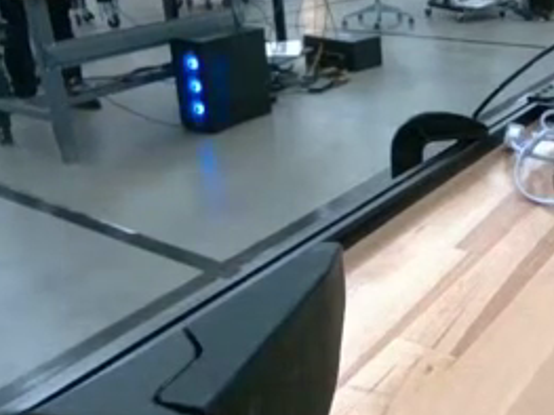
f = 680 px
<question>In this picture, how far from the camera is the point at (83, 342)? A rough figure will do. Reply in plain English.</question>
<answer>Somewhere near 1.9 m.</answer>
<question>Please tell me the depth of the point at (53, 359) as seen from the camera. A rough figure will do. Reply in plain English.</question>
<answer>1.8 m from the camera.</answer>
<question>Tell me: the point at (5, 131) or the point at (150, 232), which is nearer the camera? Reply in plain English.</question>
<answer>I'd say the point at (150, 232).</answer>
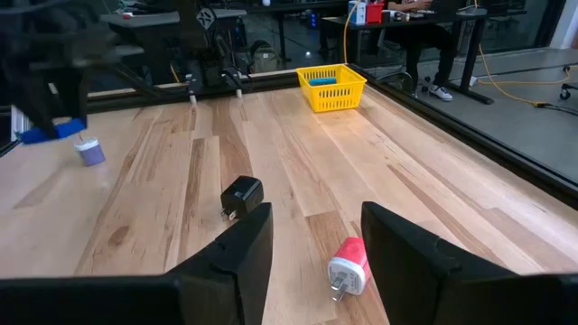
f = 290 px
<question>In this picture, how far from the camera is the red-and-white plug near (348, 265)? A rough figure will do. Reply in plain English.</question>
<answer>Somewhere near 0.2 m.</answer>
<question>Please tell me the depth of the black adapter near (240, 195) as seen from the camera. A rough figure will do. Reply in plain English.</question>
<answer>0.3 m from the camera.</answer>
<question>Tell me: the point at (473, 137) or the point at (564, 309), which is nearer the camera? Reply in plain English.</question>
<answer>I'd say the point at (564, 309).</answer>
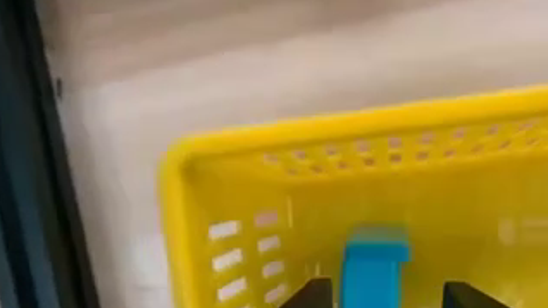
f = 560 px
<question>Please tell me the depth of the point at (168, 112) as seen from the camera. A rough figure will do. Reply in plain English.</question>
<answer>0.2 m from the camera.</answer>
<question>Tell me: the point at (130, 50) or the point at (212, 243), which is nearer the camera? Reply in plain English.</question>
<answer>I'd say the point at (212, 243).</answer>
